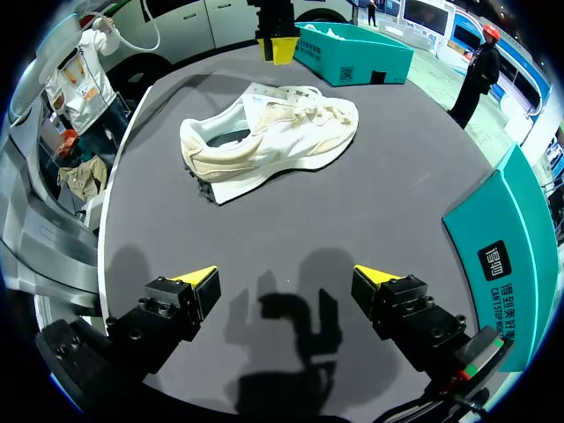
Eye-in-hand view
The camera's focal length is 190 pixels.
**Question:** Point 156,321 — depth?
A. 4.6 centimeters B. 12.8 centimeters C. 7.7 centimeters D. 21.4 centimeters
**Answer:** A

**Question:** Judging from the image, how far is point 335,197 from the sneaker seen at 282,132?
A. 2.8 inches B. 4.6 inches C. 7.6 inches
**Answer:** B

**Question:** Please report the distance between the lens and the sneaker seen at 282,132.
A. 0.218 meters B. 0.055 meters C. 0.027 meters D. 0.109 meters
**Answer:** A

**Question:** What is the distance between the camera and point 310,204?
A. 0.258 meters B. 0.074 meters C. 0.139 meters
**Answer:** A

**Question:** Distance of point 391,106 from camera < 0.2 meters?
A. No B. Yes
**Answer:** A

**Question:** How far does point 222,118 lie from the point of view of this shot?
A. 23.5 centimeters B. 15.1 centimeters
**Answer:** A

